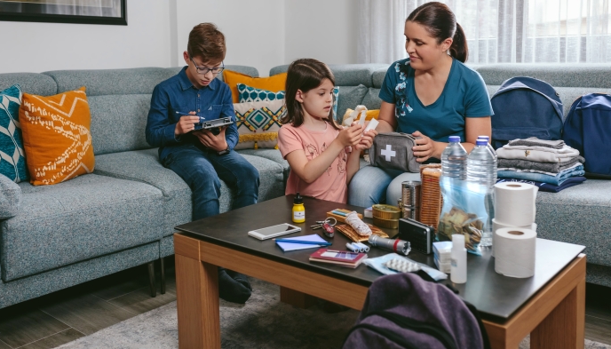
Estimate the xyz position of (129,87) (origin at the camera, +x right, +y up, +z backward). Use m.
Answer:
(-0.88, 0.43, -2.94)

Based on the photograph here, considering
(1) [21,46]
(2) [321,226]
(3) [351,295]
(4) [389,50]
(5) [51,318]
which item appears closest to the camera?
(3) [351,295]

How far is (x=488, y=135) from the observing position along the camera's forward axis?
88.7 inches

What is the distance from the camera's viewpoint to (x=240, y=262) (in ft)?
5.06

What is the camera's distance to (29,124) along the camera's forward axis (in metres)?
2.28

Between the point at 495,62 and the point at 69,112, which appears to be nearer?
the point at 69,112

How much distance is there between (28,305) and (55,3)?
63.6 inches

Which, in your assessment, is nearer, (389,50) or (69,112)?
(69,112)

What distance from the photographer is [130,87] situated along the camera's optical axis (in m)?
2.94

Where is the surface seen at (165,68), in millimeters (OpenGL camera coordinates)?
(-741, 560, -3135)

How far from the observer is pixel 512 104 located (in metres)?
2.45

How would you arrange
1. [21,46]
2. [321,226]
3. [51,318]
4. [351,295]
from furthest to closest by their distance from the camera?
[21,46]
[51,318]
[321,226]
[351,295]

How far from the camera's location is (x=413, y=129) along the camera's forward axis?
2.33m

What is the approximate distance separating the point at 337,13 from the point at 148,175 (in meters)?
2.19

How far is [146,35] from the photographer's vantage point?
3.49 metres

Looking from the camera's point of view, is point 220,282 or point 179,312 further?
point 220,282

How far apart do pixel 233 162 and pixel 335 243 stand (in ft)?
3.50

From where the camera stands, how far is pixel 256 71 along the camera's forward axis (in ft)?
11.9

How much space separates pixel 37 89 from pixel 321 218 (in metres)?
1.54

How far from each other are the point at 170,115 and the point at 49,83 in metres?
0.56

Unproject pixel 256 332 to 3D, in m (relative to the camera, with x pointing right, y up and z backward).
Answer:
(-0.16, -0.52, -1.93)

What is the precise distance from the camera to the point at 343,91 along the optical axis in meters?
3.23

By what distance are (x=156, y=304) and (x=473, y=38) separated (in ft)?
7.68
